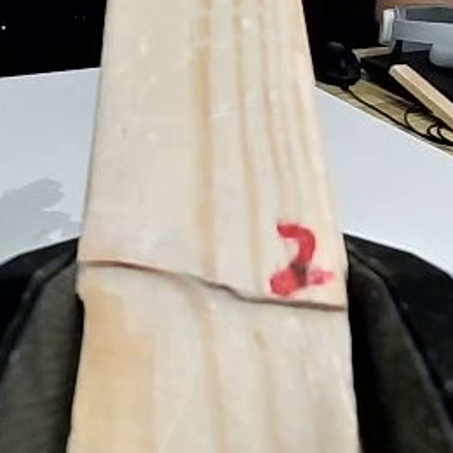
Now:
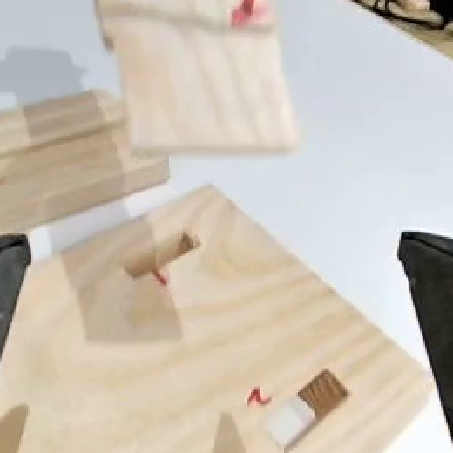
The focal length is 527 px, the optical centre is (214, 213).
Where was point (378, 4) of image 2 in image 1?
[431, 131]
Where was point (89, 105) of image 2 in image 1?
hidden
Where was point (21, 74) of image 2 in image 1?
hidden
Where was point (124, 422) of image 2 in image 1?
out of view
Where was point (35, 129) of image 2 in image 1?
hidden
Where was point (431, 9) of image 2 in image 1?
out of view
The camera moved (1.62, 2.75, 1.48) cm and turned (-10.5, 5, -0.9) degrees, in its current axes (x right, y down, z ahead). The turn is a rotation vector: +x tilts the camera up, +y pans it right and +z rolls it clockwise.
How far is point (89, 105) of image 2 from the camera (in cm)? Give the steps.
Match in image 1: hidden, so can't triangulate
Depth: about 30.9 cm
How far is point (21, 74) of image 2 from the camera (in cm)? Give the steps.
Match in image 1: hidden, so can't triangulate
Depth: about 35.8 cm
